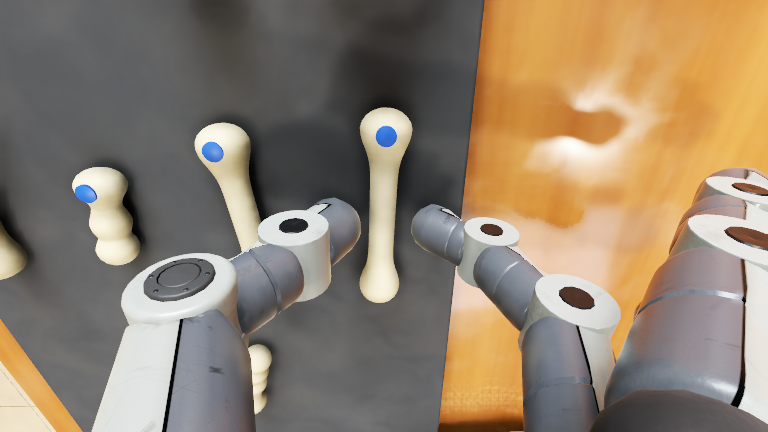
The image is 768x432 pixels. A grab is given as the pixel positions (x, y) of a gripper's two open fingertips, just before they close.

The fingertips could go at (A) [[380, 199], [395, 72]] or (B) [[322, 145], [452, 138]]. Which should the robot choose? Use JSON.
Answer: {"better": "B", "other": "finger_hits_object"}

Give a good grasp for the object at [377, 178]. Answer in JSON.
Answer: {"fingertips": [[345, 206], [416, 208]]}

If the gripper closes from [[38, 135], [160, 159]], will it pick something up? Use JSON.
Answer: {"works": false, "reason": "misses"}

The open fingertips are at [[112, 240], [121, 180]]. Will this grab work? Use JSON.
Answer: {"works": false, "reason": "too_narrow"}

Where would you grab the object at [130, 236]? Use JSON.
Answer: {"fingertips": [[77, 208], [156, 215]]}

